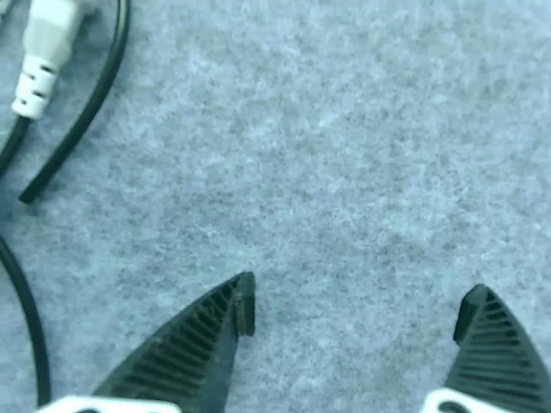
distance camera to point x=22, y=195 ... 11.0 centimeters
depth reading for point x=145, y=126 ... 11.7 centimeters
point x=479, y=118 camera distance ... 12.9 centimeters
camera range to point x=96, y=218 ... 11.6 centimeters
point x=379, y=42 camera range ... 12.6 centimeters
lens-to-point x=71, y=105 distance ... 11.5 centimeters
point x=342, y=208 depth (from camera) ... 12.4 centimeters
